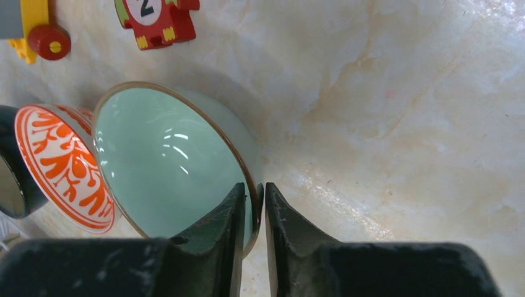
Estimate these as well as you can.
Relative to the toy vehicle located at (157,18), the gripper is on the right.
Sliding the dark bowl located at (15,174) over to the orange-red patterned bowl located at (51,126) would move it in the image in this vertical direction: up.
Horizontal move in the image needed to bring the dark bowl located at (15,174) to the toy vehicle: right.
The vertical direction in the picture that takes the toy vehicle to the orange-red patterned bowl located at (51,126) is down.
